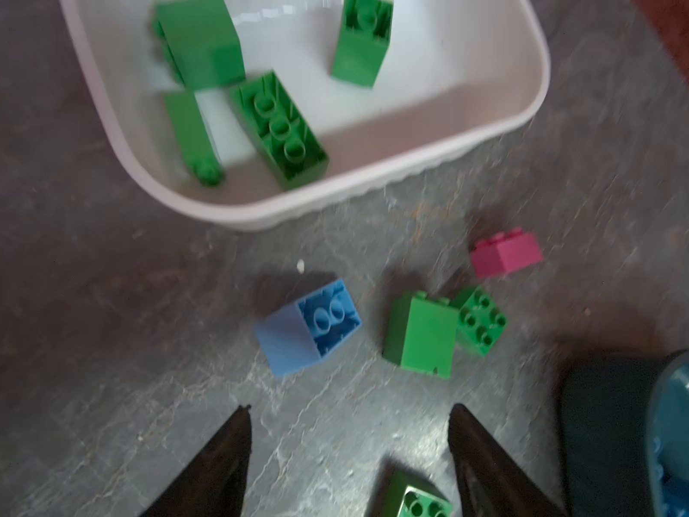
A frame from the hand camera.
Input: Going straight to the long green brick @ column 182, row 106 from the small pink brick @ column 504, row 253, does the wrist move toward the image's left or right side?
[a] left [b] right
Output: [a]
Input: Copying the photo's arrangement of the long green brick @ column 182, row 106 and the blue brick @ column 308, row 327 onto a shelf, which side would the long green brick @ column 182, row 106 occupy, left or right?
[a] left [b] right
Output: [a]
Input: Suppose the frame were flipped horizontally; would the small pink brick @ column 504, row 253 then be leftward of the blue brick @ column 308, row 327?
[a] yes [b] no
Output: [a]
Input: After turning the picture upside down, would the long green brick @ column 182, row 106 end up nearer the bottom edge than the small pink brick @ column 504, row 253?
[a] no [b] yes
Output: [b]
